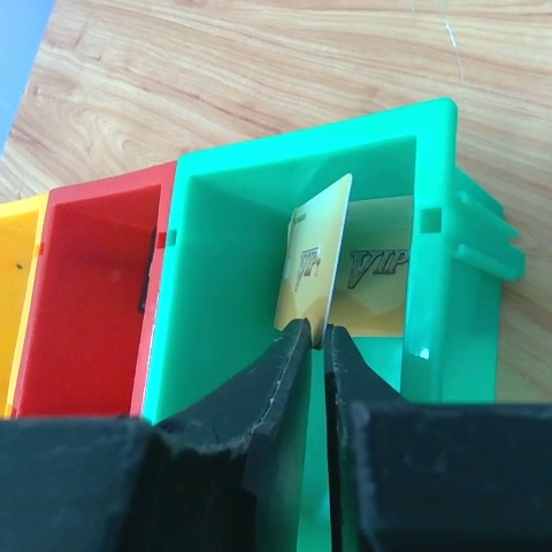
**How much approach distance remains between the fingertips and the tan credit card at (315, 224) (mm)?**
45

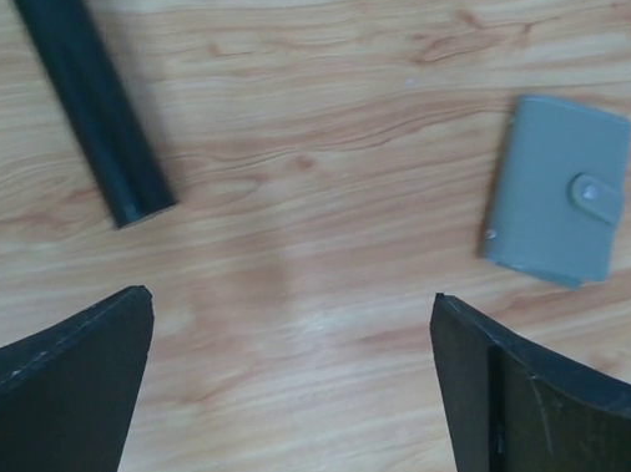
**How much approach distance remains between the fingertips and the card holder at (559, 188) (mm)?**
150

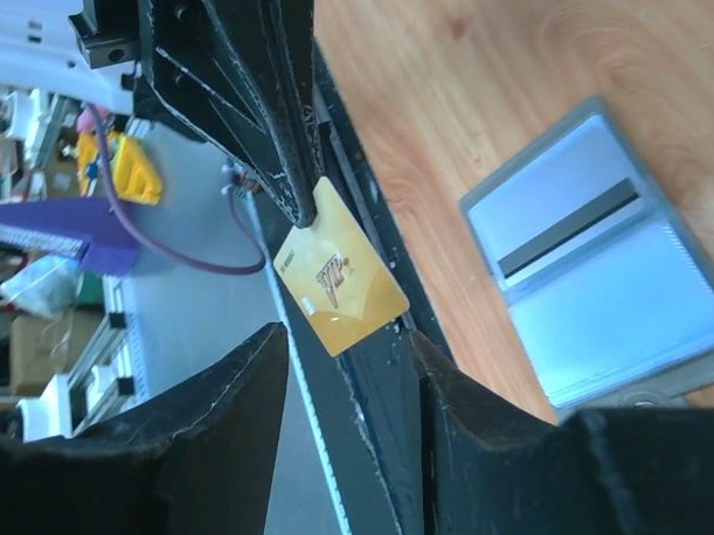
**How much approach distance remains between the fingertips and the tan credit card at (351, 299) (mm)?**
27

